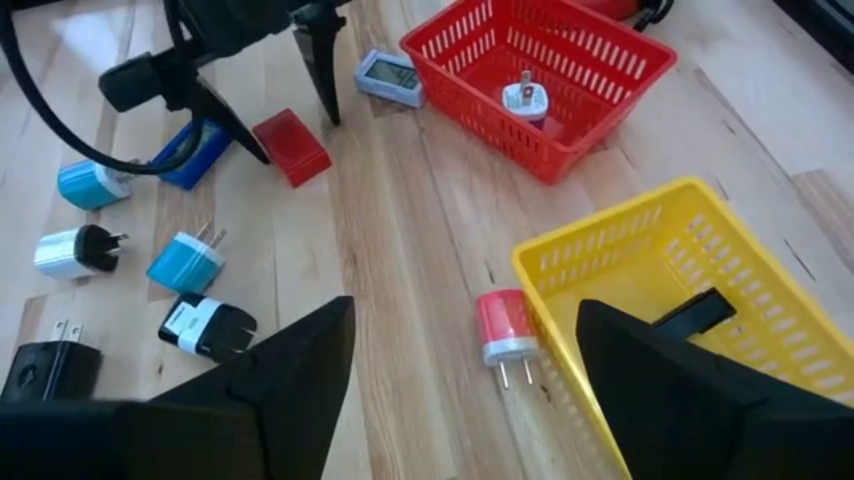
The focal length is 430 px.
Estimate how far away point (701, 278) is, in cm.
24.3
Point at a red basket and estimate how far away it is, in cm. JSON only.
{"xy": [541, 70], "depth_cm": 35.9}
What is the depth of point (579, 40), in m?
0.320
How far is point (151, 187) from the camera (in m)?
0.339
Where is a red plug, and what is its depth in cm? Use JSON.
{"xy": [503, 327], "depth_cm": 23.1}
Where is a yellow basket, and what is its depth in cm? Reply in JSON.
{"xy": [667, 286], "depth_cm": 26.1}
